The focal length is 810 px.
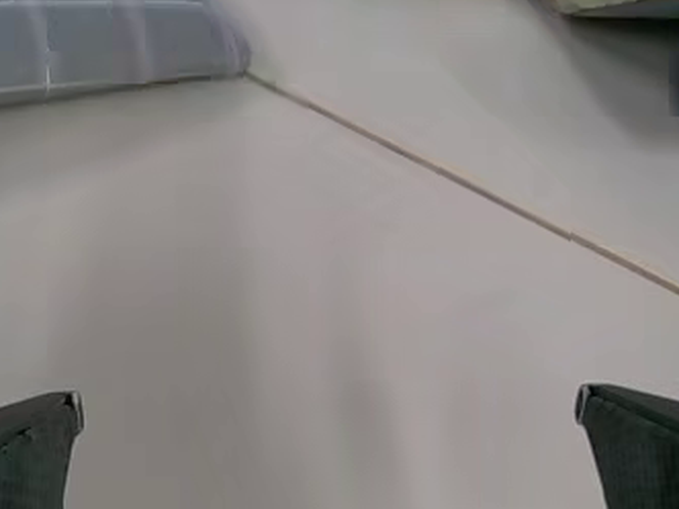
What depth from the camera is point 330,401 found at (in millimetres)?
201

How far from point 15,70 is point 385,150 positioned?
0.414 ft

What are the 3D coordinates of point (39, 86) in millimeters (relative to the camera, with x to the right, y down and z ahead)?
(-101, -56, 274)

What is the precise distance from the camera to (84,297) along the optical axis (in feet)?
0.741

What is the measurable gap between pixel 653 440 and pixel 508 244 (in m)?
0.165

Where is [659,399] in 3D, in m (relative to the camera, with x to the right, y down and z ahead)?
(0.037, 0.017, 0.093)

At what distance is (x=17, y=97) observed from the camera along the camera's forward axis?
0.275 meters

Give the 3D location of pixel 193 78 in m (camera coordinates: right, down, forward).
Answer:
(-0.055, -0.065, 0.305)

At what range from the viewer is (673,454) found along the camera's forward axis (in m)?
0.079

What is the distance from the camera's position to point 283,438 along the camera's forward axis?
0.632ft

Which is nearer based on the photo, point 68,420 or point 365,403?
point 68,420

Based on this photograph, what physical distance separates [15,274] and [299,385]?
93 mm

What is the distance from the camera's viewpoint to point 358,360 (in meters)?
0.211

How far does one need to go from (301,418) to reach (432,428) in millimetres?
32

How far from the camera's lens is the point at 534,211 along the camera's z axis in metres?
0.257

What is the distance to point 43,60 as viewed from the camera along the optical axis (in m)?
0.273

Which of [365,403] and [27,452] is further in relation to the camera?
[365,403]

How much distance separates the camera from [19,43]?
27.0 cm

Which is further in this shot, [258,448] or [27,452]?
[258,448]

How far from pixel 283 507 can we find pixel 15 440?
0.111 m
